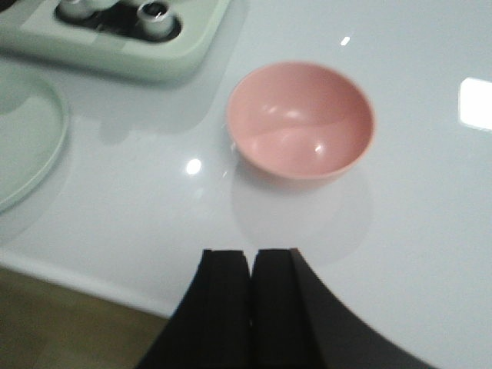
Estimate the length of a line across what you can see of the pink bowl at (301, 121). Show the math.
Actual span ~ 12.9 cm
Edge pixels: (227, 120), (373, 120)
Span in the image = 373 - 227 = 146 px
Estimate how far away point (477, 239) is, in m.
0.35
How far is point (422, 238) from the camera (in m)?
0.35
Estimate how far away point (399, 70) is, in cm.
46.6
